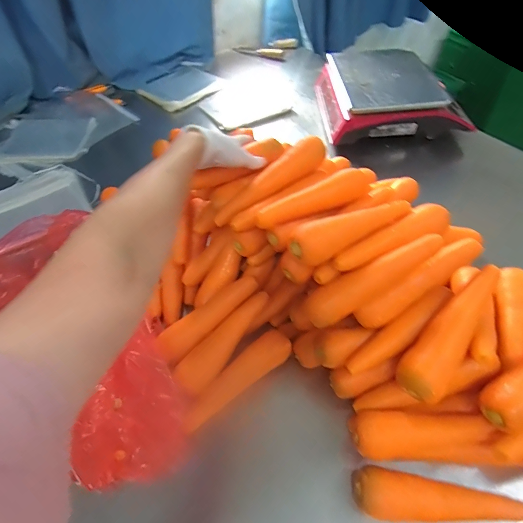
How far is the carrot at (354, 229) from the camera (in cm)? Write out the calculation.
Opposite edges: (294, 256), (405, 201)
True size ≈ 14.8 cm
Apparent size = √((405 - 294)² + (256 - 201)²) = 124 px
Focal length ≈ 340 px
Distance = focal length × true size / apparent size = 340 × 14.8 / 124 = 40.6 cm
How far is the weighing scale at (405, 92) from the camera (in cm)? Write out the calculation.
Opposite edges: (325, 134), (469, 118)
True size ≈ 35.3 cm
Apparent size = √((469 - 325)² + (134 - 118)²) = 145 px
Distance = focal length × true size / apparent size = 340 × 35.3 / 145 = 82.8 cm
